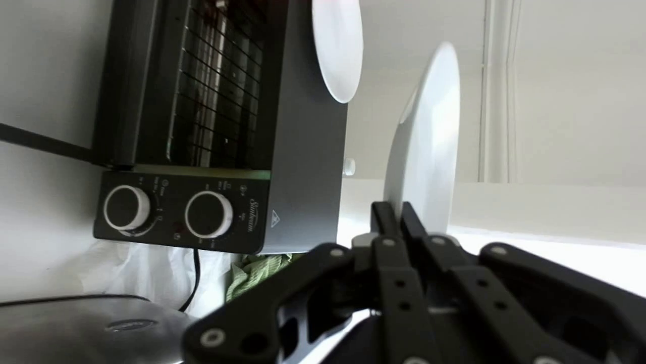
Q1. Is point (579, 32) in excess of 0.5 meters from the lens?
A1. yes

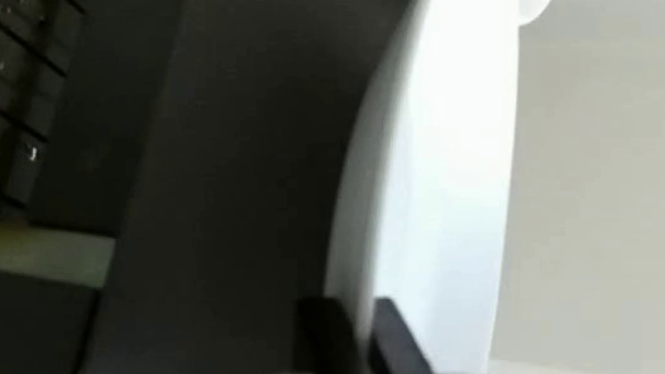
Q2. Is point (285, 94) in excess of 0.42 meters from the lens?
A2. no

